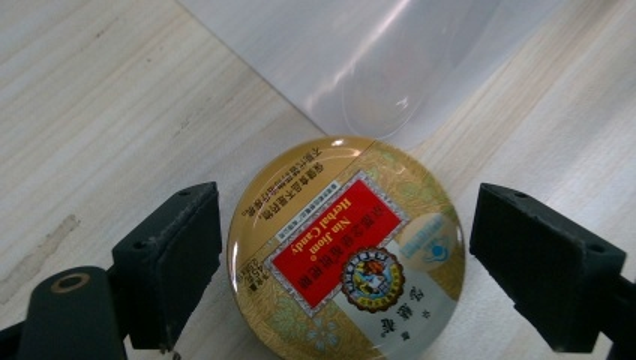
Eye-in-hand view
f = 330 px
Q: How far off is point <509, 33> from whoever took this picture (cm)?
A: 13.5
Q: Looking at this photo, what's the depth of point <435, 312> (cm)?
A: 9.1
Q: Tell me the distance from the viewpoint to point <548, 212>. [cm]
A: 7.4
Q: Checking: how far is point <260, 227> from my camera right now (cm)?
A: 9.7
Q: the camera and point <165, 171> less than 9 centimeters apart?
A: no
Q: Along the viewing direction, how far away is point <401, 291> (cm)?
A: 9.3
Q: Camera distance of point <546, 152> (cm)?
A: 12.4
